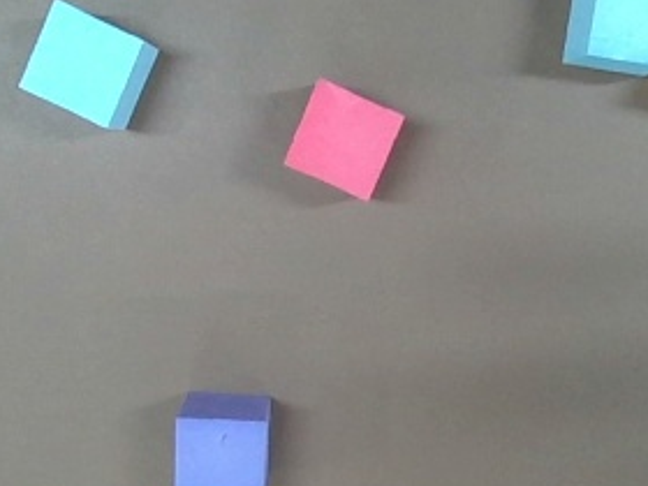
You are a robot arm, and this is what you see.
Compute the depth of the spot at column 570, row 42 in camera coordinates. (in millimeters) approximately 600 mm
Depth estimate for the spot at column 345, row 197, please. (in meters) approximately 0.63 m
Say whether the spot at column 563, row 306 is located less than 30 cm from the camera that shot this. nope
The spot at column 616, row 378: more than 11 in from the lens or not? yep
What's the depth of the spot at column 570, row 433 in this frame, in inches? approximately 26 in
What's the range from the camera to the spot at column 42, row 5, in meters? approximately 0.62 m
